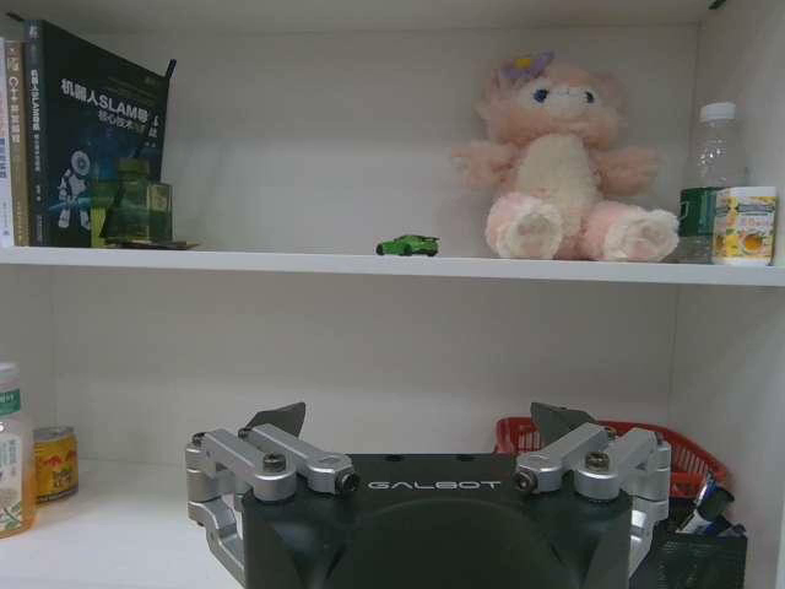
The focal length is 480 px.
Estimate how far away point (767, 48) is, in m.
0.51
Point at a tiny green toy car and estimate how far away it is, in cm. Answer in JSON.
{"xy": [407, 246], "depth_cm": 53.1}
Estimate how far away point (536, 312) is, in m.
0.70
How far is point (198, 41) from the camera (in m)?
0.71
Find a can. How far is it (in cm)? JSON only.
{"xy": [53, 461], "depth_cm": 64.1}
